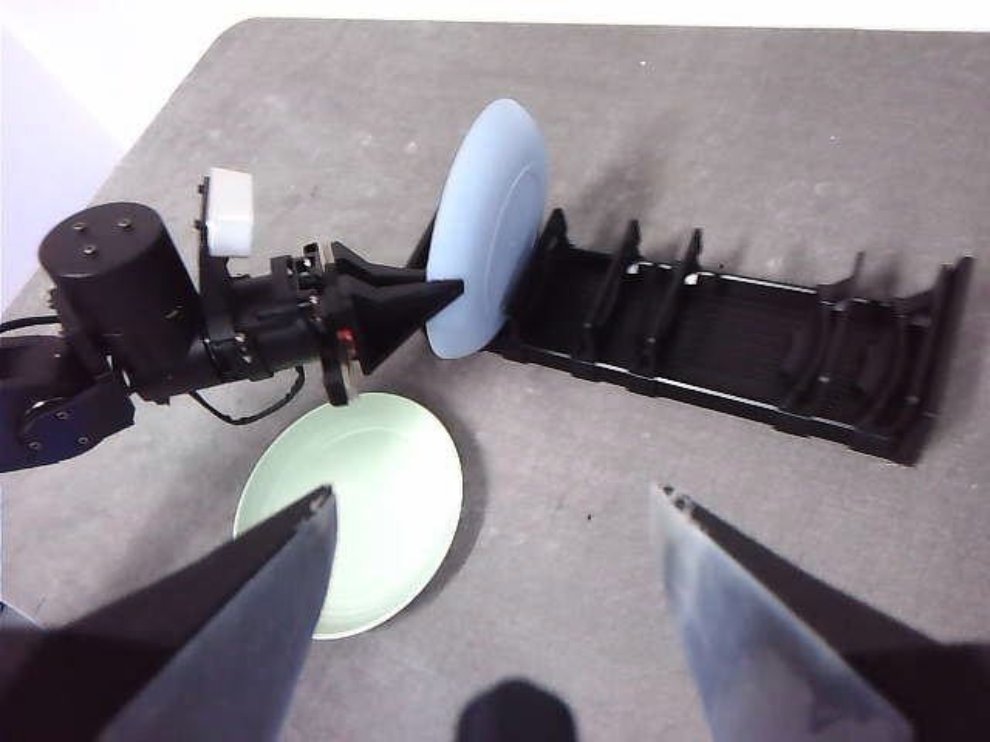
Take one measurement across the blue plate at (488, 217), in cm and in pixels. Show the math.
Physical size ≈ 19.1 cm
Edges: (441, 358), (524, 110)
Size in pixels = √((524 - 441)² + (358 - 110)²) = 262 px
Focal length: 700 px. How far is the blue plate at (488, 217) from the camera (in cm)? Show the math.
Depth = focal length · physical size / size in pixels = 700 · 19.1 / 262 = 51.0 cm
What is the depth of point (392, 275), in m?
0.481
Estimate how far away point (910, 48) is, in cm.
63.8
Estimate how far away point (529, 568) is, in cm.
51.7
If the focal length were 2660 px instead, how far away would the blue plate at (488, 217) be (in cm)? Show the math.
Depth = focal length · physical size / size in pixels = 2660 · 19.1 / 262 = 193.9 cm
